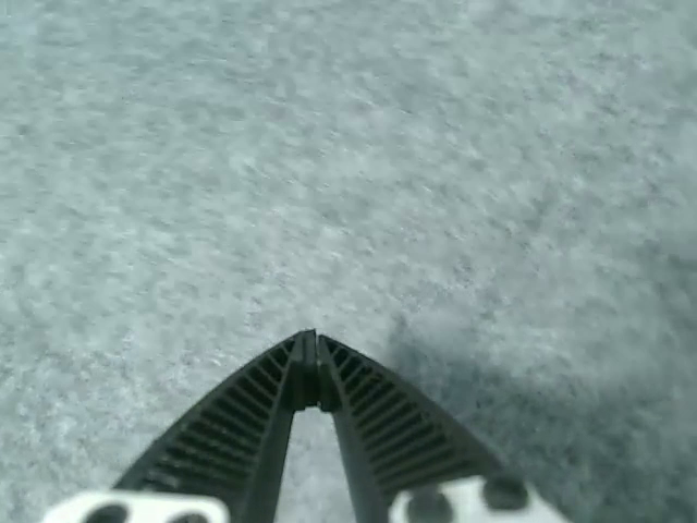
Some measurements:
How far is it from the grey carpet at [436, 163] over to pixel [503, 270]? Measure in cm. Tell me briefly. roughly 4.6 centimeters
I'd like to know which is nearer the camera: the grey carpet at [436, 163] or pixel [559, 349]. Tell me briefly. Going with pixel [559, 349].
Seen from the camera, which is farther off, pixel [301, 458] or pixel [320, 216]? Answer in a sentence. Pixel [320, 216] is more distant.
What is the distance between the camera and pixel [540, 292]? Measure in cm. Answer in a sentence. It's 15.6 centimeters away.
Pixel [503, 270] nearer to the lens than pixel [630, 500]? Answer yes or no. no
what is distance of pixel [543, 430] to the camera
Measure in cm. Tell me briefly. 14.2 centimeters or so.
